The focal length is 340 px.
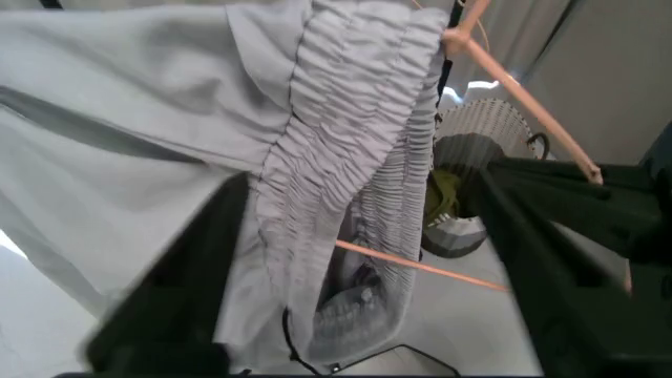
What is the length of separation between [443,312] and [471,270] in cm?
19.9

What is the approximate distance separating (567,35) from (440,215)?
46.46 inches

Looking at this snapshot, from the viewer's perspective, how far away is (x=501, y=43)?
1611 mm

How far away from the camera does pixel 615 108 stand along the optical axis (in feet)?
4.379

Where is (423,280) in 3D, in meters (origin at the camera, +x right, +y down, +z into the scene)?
(0.331, 0.334, 1.262)

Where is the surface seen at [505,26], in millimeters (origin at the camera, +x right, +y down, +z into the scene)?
(784, -757, 1544)

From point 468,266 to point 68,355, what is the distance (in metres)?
1.420

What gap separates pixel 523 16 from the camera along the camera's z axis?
154.7 centimetres

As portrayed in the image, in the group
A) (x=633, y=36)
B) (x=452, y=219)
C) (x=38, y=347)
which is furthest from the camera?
(x=633, y=36)

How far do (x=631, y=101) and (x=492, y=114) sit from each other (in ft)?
1.887

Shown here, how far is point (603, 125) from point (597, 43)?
12.99 inches

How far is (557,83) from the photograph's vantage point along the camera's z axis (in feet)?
5.046

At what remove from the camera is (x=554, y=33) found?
1.519 meters

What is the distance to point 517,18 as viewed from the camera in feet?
5.061

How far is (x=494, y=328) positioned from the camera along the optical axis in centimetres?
118.2

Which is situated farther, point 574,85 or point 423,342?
point 574,85

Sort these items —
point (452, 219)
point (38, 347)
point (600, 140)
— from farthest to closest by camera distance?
point (600, 140) > point (38, 347) > point (452, 219)

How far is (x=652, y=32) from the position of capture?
1.195m

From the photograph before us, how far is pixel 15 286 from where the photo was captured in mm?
1211

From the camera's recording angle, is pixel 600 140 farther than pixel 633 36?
Yes

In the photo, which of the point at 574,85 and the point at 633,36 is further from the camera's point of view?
the point at 574,85

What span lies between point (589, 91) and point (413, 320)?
1204 millimetres

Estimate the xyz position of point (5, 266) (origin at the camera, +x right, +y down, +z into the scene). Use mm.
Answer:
(-1229, 279, 1249)
